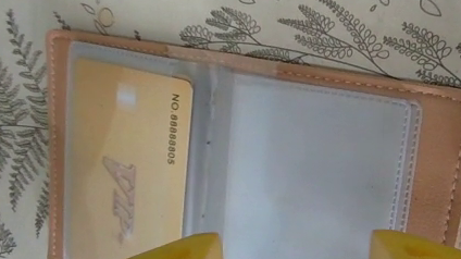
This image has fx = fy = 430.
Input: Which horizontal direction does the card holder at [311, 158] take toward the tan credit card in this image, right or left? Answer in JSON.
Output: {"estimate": "left"}
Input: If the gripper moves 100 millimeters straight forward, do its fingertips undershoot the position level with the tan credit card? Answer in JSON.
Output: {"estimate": false}
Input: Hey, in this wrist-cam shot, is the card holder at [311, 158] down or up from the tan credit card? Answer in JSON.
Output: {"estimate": "down"}
